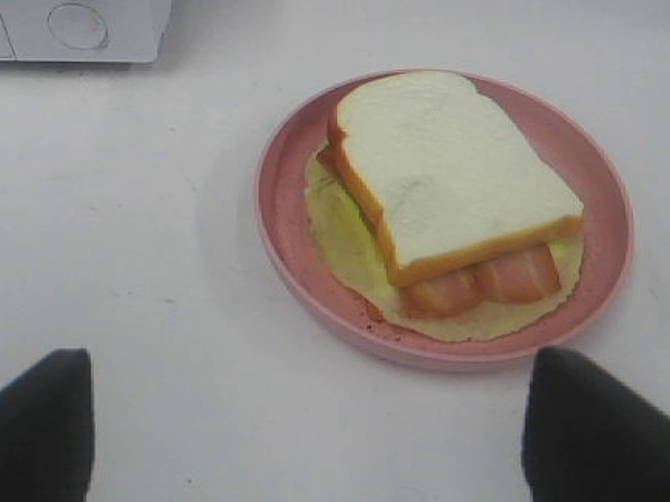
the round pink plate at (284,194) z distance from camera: 45.2 centimetres
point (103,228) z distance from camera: 44.6 centimetres
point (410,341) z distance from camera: 39.9 centimetres
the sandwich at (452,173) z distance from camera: 41.4 centimetres
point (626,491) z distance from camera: 9.3 centimetres
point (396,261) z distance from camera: 38.2 centimetres
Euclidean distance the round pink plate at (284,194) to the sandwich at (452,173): 10.1 centimetres
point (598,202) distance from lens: 44.7 centimetres
